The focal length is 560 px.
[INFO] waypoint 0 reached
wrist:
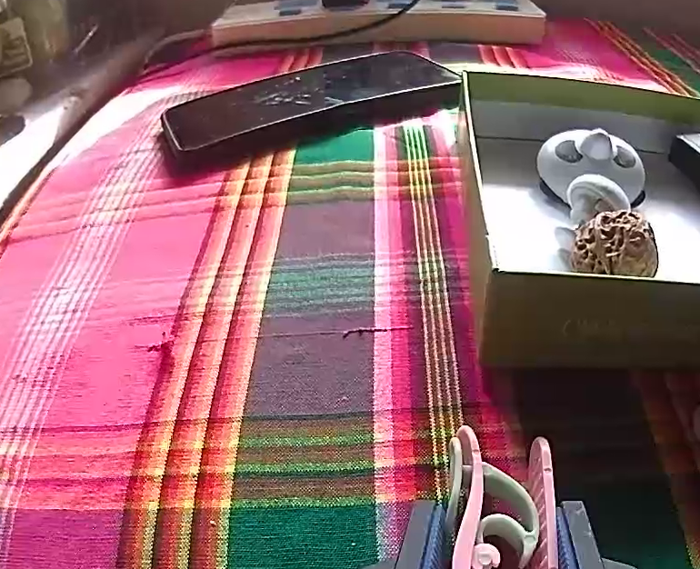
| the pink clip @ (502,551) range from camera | 103 millimeters |
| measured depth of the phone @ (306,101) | 282 millimeters |
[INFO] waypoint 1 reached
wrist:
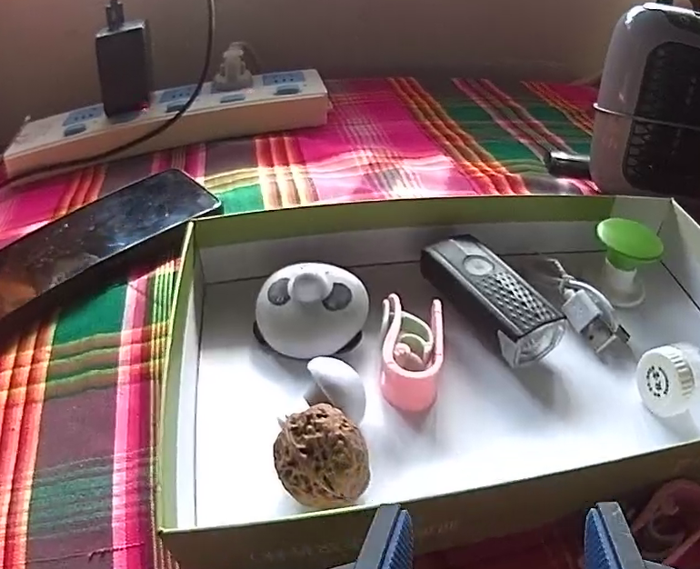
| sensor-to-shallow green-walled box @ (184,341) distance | 200 millimeters |
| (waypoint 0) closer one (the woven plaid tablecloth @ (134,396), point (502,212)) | The woven plaid tablecloth @ (134,396) |
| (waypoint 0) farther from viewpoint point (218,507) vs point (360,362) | Point (360,362) |
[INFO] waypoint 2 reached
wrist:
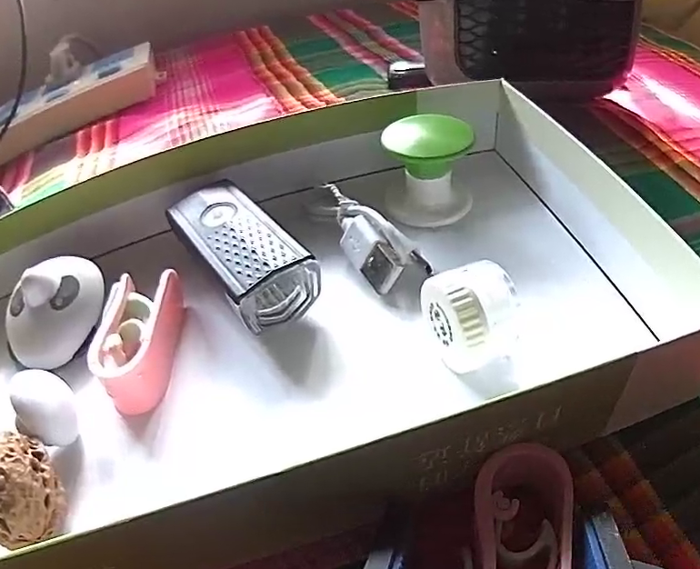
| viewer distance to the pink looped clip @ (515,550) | 109 millimeters |
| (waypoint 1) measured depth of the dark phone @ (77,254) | 269 millimeters |
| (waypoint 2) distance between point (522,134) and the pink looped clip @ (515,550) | 156 millimeters |
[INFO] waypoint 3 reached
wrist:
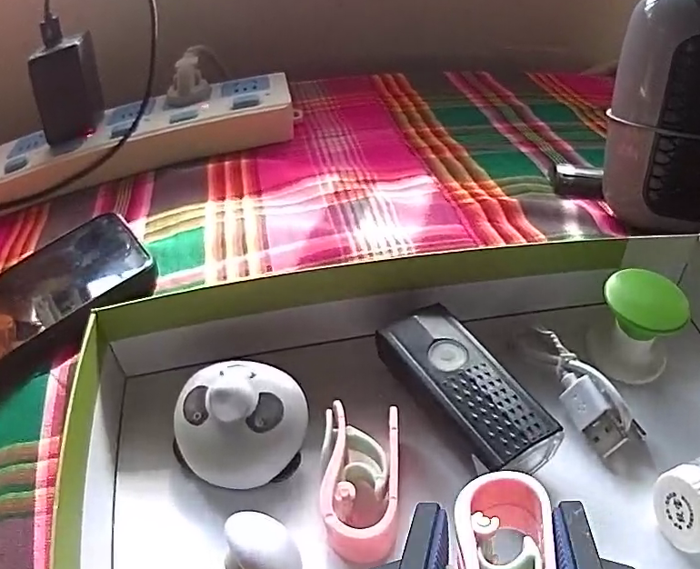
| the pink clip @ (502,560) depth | 100 millimeters |
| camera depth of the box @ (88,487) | 150 millimeters |
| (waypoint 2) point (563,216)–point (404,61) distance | 205 millimeters |
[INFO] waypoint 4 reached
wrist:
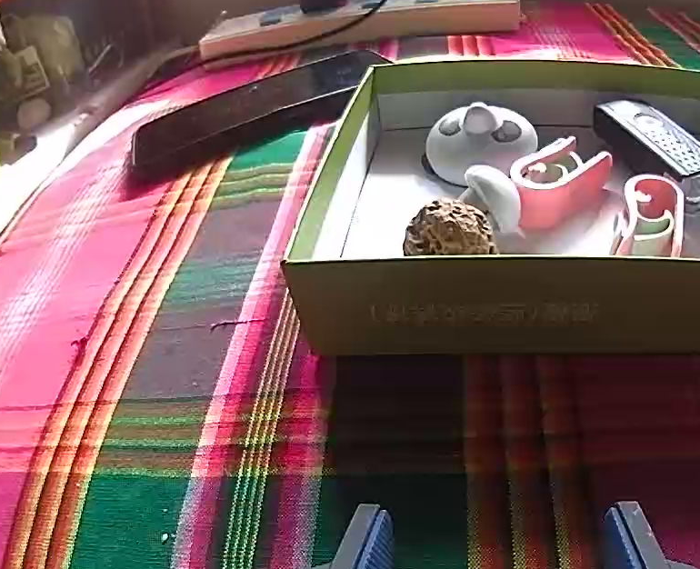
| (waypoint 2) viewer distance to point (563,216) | 190 millimeters |
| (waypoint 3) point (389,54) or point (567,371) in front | Point (567,371) |
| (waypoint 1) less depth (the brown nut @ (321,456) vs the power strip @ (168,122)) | The brown nut |
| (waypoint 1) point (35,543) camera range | 158 millimeters |
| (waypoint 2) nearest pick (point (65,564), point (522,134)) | Point (65,564) |
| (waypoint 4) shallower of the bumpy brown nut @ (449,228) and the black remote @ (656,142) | The bumpy brown nut |
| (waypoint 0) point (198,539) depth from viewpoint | 124 millimeters |
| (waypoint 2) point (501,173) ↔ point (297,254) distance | 102 millimeters |
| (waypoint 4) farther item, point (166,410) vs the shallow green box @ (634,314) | Point (166,410) |
